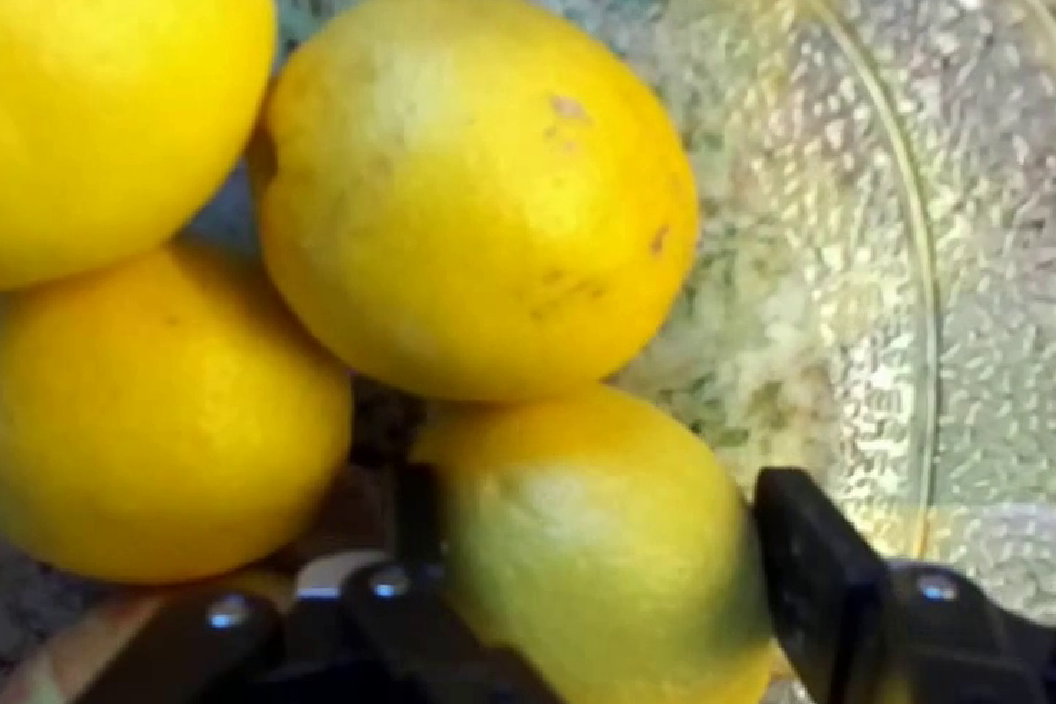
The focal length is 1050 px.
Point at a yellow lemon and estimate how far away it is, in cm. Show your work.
Location: (477, 185)
Opposite edges: (266, 109), (679, 289)
Apparent size = √((679 − 266)² + (289 − 109)²) = 451 px
Real size ≈ 6.0 cm
Distance = focal length × real size / apparent size = 1050 × 6.0 / 451 = 14.0 cm
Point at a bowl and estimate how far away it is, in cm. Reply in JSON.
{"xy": [993, 329], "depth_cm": 17.5}
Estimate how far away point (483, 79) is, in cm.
12.9
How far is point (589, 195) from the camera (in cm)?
13.1
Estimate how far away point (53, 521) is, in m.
0.15
